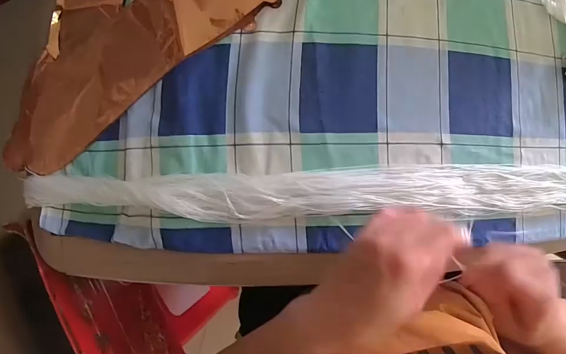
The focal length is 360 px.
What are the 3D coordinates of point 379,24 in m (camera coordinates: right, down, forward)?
(0.088, -0.153, 0.333)

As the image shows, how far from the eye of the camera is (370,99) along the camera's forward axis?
339mm

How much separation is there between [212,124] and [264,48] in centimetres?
8.7

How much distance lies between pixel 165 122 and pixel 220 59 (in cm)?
8.0

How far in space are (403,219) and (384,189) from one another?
8.5cm

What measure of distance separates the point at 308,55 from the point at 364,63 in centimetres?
5.6

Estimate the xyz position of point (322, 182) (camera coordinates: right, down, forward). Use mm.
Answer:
(36, 5, 332)

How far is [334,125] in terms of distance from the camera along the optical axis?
0.34m

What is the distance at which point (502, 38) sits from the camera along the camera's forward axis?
31.9 cm

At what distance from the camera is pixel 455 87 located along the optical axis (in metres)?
0.33

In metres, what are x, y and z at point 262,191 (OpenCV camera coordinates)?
(-0.018, 0.013, 0.329)

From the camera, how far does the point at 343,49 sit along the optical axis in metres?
0.34

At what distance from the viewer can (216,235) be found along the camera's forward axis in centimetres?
34.9

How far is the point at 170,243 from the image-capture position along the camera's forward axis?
0.35 meters

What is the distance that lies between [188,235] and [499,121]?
338 millimetres

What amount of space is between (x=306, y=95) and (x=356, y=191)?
10.2 centimetres

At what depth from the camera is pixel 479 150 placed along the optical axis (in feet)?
1.08

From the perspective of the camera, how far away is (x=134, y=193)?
334mm
